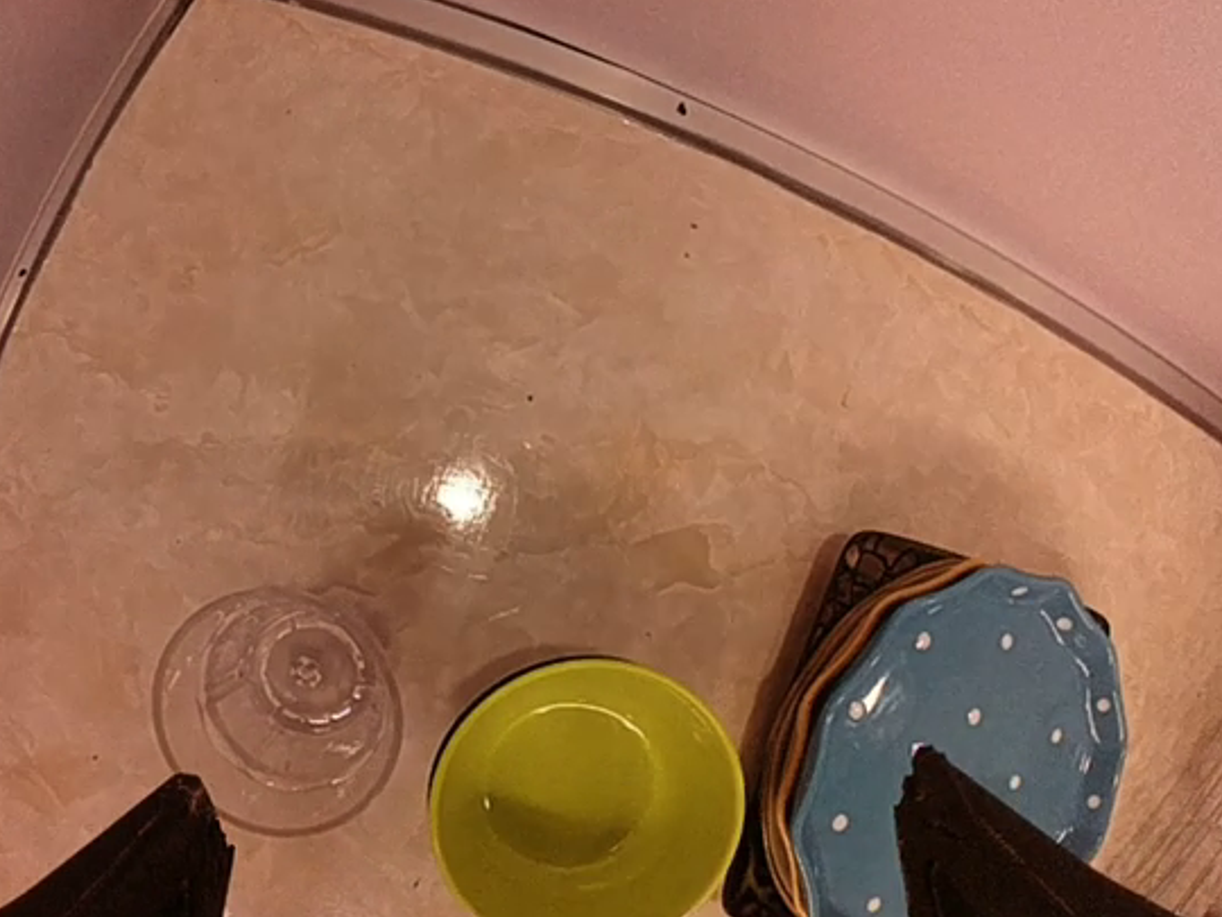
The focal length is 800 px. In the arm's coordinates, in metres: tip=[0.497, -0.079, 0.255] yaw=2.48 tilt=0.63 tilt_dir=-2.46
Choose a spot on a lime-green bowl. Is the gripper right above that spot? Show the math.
Lime-green bowl: pixel (587, 798)
Where the gripper would land: (462, 634)
Error right in the image: about 0.047 m
Error up in the image: about -0.066 m
Image right, in the arm's axes = (cos(yaw), sin(yaw)) = (cos(2.48), sin(2.48)) = (-0.789, 0.614)
Image up, in the arm's axes = (-sin(yaw), cos(yaw)) = (-0.614, -0.789)
Move = error right * image right + error up * image up = 0.047 * (-0.789, 0.614) + (-0.066) * (-0.614, -0.789) = (0.003, 0.081) m
New position = tip + move = (0.497, -0.079) + (0.003, 0.081) = (0.500, 0.002) m
Distance to move = sqrt(0.003^2 + 0.081^2) = 0.081 m
Lined up (within 0.02 m)? 0.081 >= 0.02, so no
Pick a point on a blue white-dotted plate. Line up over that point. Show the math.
Blue white-dotted plate: pixel (990, 671)
Where the gripper would land: (462, 634)
Error right in the image: about 0.228 m
Error up in the image: about -0.029 m
Image right, in the arm's axes = (cos(yaw), sin(yaw)) = (cos(2.48), sin(2.48)) = (-0.789, 0.614)
Image up, in the arm's axes = (-sin(yaw), cos(yaw)) = (-0.614, -0.789)
Move = error right * image right + error up * image up = 0.228 * (-0.789, 0.614) + (-0.029) * (-0.614, -0.789) = (-0.162, 0.163) m
New position = tip + move = (0.497, -0.079) + (-0.162, 0.163) = (0.335, 0.084) m
Distance to move = sqrt((-0.162)^2 + 0.163^2) = 0.230 m
Lined up before moving (within 0.02 m)? 0.230 >= 0.02, so no
